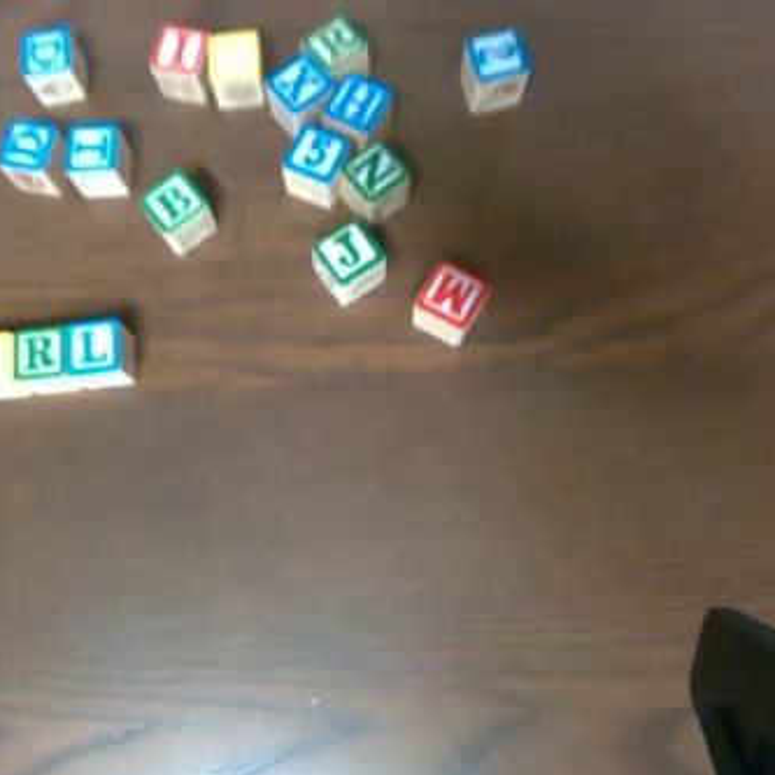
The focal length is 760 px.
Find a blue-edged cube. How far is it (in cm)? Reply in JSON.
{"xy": [496, 57], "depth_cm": 42.1}
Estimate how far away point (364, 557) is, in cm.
40.4
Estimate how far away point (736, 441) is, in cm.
39.5
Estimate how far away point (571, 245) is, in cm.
42.6
